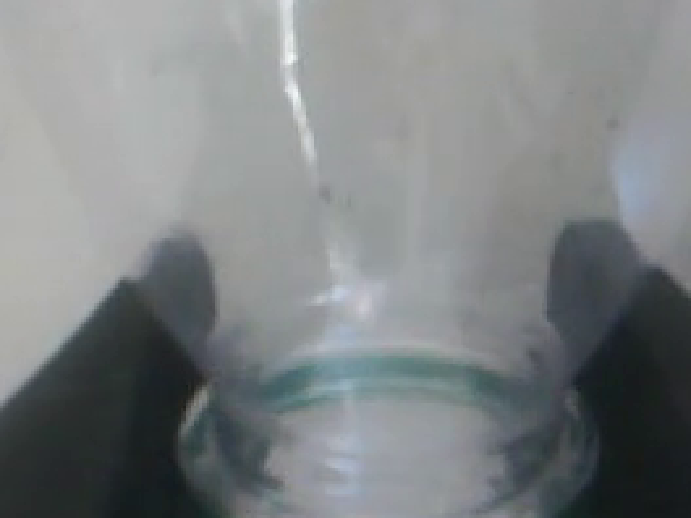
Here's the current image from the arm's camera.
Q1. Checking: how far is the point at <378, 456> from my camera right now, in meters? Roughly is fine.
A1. 0.10 meters

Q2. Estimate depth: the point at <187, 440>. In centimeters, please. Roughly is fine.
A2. 11 centimeters

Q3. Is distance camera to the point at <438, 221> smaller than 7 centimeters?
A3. no

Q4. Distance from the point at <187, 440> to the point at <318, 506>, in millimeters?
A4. 12 millimeters

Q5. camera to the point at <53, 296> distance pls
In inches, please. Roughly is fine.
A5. 7 inches

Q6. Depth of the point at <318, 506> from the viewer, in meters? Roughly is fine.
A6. 0.10 meters

